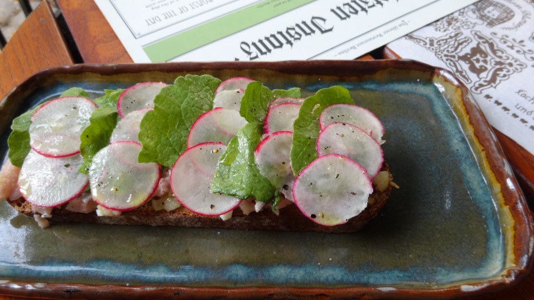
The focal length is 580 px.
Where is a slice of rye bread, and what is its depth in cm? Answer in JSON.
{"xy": [238, 218], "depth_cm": 26.7}
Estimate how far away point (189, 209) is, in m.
0.258
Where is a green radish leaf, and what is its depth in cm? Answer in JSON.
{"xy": [174, 118], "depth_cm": 26.7}
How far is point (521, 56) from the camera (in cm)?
32.5
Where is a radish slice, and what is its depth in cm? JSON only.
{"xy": [332, 189], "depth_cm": 24.7}
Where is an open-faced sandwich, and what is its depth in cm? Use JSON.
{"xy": [199, 156], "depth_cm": 26.0}
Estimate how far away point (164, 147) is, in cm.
26.5
